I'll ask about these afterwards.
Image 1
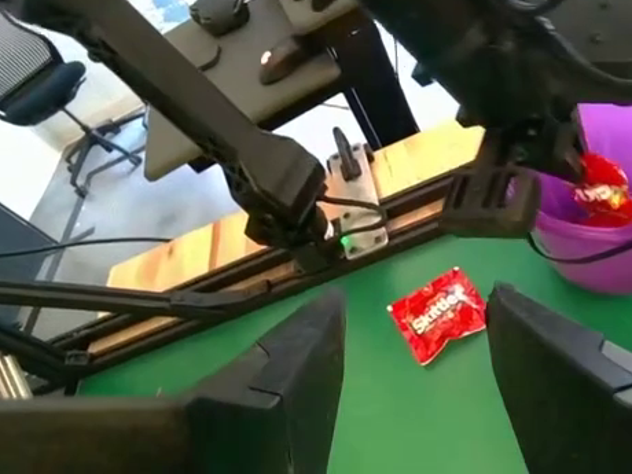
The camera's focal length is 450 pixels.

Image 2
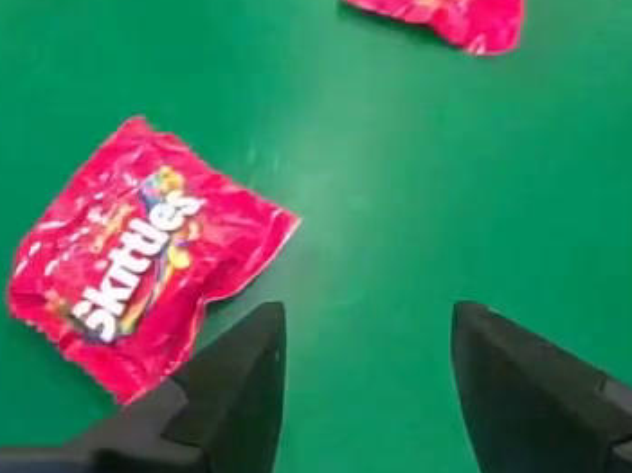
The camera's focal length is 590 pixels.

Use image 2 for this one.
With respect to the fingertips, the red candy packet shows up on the left side of the frame.
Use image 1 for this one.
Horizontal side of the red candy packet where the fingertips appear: left
